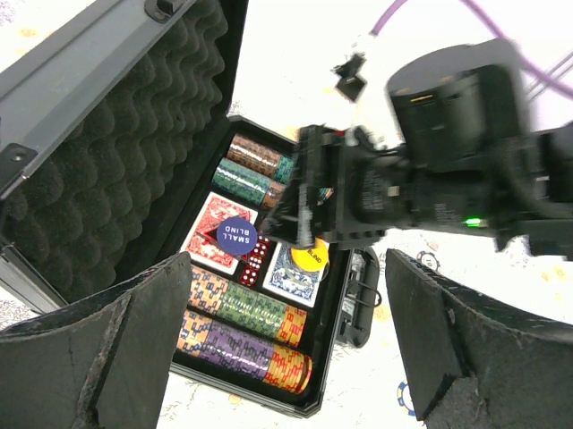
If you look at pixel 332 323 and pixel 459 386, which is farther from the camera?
pixel 332 323

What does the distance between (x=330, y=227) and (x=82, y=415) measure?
223 millimetres

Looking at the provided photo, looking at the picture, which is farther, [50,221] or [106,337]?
[50,221]

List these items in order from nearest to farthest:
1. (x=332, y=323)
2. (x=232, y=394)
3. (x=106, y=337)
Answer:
(x=106, y=337), (x=232, y=394), (x=332, y=323)

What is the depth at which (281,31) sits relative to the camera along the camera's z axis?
2.184 feet

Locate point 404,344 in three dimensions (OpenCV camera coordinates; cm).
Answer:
(4.0, 4.6, 12.4)

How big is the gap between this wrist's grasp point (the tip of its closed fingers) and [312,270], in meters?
0.275

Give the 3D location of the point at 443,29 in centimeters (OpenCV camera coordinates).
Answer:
(30.6, -37.7, 70.1)

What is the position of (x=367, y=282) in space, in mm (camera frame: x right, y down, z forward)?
(98, 88, 456)

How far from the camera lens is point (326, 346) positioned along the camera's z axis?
0.371 m

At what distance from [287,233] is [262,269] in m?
0.120

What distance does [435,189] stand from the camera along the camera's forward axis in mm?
228

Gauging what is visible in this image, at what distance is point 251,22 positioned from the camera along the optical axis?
2.113 ft

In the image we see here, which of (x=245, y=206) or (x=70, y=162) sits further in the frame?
(x=245, y=206)

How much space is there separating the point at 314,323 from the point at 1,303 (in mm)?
313

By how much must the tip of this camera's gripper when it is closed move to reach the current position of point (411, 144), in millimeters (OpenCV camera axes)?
(72, -62, 57)

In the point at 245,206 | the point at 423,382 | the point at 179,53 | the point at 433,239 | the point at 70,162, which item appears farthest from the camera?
the point at 433,239

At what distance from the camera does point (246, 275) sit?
0.402 metres

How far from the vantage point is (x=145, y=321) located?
0.336 ft

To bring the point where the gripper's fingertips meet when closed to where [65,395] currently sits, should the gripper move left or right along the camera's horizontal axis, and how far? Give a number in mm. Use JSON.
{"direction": "left", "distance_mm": 41}

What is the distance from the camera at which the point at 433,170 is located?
211 millimetres

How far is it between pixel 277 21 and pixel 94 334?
69.1 centimetres

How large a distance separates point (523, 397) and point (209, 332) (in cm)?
31.4

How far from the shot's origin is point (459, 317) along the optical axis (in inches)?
3.30

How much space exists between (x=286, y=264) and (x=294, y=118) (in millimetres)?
274

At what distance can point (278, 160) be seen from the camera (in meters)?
0.470

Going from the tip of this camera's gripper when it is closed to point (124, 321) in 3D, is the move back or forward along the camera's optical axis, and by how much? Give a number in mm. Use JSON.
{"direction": "back", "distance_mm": 60}
